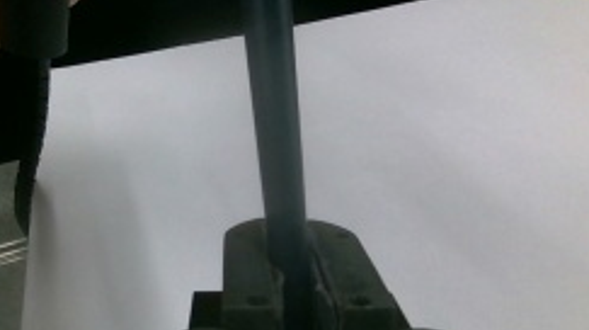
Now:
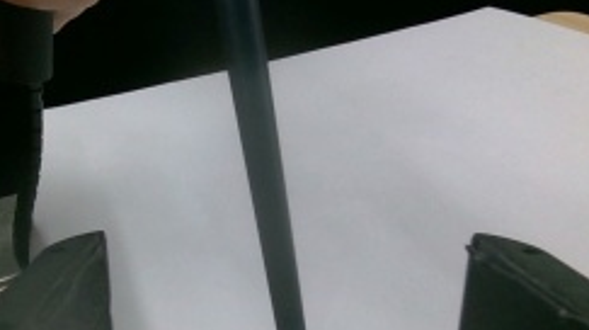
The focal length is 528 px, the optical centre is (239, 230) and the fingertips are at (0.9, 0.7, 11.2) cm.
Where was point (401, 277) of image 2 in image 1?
[411, 251]
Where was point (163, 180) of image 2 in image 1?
[171, 145]
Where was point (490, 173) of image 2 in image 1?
[510, 148]
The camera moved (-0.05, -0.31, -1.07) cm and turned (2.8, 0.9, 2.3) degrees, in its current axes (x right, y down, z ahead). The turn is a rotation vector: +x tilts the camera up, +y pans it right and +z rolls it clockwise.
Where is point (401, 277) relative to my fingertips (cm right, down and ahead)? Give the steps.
In image 1: (411, 251)
Lens distortion: small
Corrected for the turn = (411, 251) rotated by (-2.8, -0.9, -2.3) degrees = (404, 270)
Parallax in y = 270 − 277 = -7 px, too small to triangulate
Estimated depth ≈ 26.2 cm
Right of the camera = (x − centre x) × depth / focal length = (401 − 239) × 26.2 / 528 = 8.0 cm
Down from the camera = (y − centre y) × depth / focal length = (277 − 230) × 26.2 / 528 = 2.3 cm
Offset = (right, down, depth) − fingertips = (8.0, 2.3, 26.2) − (0.9, 0.7, 11.2) = (7.1, 1.6, 15.0) cm
Would the fingertips close on that exact spot? no
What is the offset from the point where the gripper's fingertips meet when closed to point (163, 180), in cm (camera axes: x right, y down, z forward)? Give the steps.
In image 1: (171, 145)
Lens distortion: small
Corrected for the turn = (171, 145) rotated by (-2.8, -0.9, -2.3) degrees = (160, 174)
Parallax in y = 174 − 180 = -6 px, too small to triangulate
Estimated depth ≈ 37.0 cm
Right of the camera = (x − centre x) × depth / focal length = (163 − 239) × 37.0 / 528 = -5.3 cm
Down from the camera = (y − centre y) × depth / focal length = (180 − 230) × 37.0 / 528 = -3.5 cm
Offset = (right, down, depth) − fingertips = (-5.3, -3.5, 37.0) − (0.9, 0.7, 11.2) = (-6.2, -4.2, 25.8) cm
Would the fingertips close on that exact spot? no
